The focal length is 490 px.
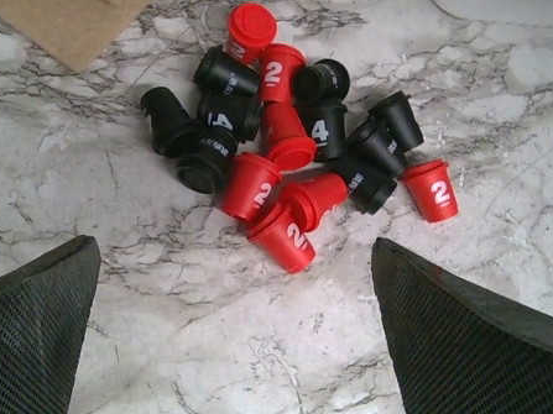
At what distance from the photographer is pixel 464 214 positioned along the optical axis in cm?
39.6

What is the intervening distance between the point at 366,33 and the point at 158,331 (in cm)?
29.7

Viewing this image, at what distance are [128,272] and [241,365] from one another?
9.5cm

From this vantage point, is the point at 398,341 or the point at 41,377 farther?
the point at 398,341

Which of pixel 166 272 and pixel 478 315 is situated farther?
pixel 166 272

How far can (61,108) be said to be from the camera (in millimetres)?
325

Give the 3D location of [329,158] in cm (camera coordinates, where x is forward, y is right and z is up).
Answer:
(35.5, 3.8, 3.5)

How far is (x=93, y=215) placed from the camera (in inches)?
12.32

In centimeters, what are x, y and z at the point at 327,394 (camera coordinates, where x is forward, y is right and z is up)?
(32.7, 3.3, -12.4)

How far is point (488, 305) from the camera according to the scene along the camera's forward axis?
0.10 meters

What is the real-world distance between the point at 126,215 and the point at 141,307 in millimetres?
61

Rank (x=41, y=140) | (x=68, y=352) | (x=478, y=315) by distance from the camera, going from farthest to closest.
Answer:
(x=41, y=140) → (x=68, y=352) → (x=478, y=315)

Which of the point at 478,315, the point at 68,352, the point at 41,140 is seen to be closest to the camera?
the point at 478,315

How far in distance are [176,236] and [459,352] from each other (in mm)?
253

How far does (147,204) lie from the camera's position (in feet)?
1.07

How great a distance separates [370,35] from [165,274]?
26.7 centimetres

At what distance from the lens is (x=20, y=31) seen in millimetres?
322

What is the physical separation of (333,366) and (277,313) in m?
0.05

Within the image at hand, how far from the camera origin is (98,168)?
0.32 meters

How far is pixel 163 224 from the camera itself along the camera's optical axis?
12.80 inches

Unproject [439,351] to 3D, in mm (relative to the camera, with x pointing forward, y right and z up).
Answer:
(103, 33, -30)

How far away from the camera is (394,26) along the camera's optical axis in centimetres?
42.8
